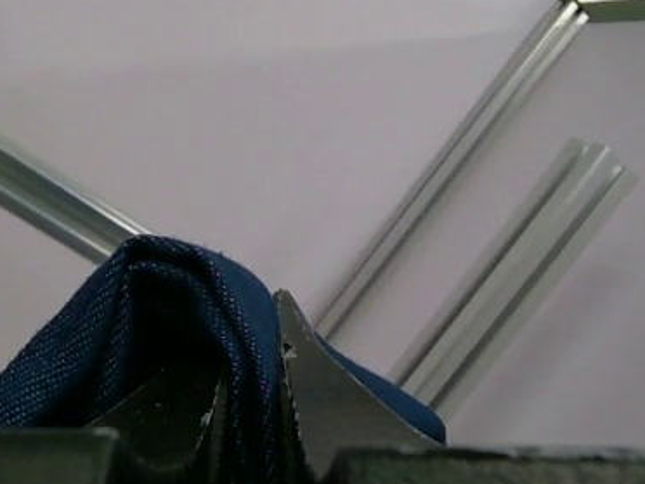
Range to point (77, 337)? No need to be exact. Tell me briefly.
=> Seen from the camera, point (77, 337) lies at a depth of 10 cm.
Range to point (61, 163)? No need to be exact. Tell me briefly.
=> Seen from the camera, point (61, 163) lies at a depth of 68 cm.
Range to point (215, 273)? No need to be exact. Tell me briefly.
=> Seen from the camera, point (215, 273) lies at a depth of 10 cm.
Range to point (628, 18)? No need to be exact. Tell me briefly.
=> Seen from the camera, point (628, 18) lies at a depth of 72 cm.
